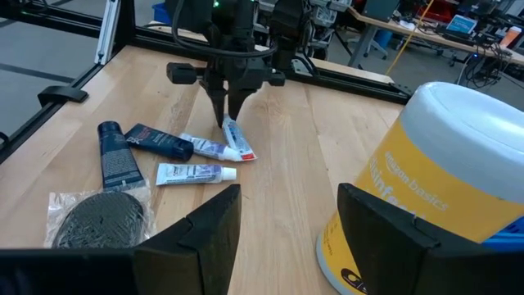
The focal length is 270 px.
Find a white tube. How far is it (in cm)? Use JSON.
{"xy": [173, 174], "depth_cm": 33.7}
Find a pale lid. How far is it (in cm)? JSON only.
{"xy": [228, 171], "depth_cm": 35.5}
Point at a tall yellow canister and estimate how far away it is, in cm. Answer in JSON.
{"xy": [443, 170], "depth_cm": 17.1}
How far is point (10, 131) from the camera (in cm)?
34.0
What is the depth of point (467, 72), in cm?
254.3
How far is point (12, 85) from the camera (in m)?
1.61
